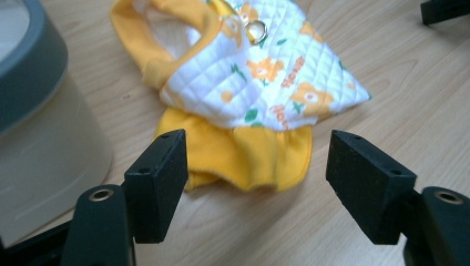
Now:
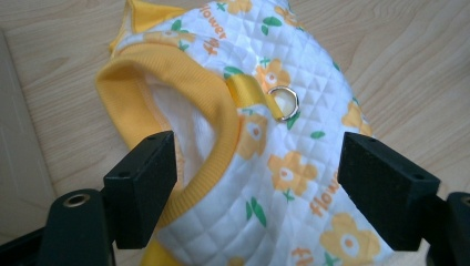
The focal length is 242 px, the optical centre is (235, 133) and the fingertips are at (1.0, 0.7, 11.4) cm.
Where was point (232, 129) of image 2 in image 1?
[215, 26]
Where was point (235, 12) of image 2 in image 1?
out of view
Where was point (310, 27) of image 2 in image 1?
out of view
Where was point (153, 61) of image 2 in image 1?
out of view
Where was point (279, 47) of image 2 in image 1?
out of view
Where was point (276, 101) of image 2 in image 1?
[250, 32]
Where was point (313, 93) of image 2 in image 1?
[276, 20]
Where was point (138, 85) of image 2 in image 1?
[141, 25]
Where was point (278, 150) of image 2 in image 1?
[254, 59]
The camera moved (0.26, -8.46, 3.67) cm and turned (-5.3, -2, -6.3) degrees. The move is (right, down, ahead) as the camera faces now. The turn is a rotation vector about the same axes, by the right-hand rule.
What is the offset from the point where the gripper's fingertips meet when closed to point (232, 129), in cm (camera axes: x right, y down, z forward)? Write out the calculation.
Same point in image 1: (215, 26)
Lens distortion: small
With the camera's turn undone = (215, 26) rotated by (5.3, 2, 6.3) degrees = (236, -3)
Shift in y = -3 - 129 = -132 px
Pixels from centre = -3 - 133 = -136 px
Depth = (focal length * move down - pixels from centre * move ahead) / shift = (242 * (-8.46) - (-136) * 3.67) / (-132) = (-2047.32 - (-499.12)) / (-132) = -1548.2 / (-132) = 11.7 cm
Right of the camera = (x - centre x) * depth / focal length = (232 - 235) * 11.7 / 242 = -0.1 cm
Down from the camera = (y - centre y) * depth / focal length = (129 - 133) * 11.7 / 242 = -0.2 cm
From the fingertips = (right, down, depth) - fingertips = (-0.1, -0.2, 11.7) - (1.0, 0.7, 11.4) = (-1.1, -0.9, 0.3) cm
Is that point where the fingertips would close? maybe
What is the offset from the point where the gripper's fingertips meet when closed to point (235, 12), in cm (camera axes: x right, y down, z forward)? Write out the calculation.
Same point in image 1: out of view, so can't triangulate
Depth by eye ≈ 17.4 cm
Right of the camera = (x - centre x) * depth / focal length = (235 - 235) * 17.4 / 242 = 0.0 cm
Down from the camera = (y - centre y) * depth / focal length = (12 - 133) * 17.4 / 242 = -8.7 cm
From the fingertips = (right, down, depth) - fingertips = (0.0, -8.7, 17.4) - (1.0, 0.7, 11.4) = (-1.0, -9.4, 6.0) cm
Is that point where the fingertips would close? no
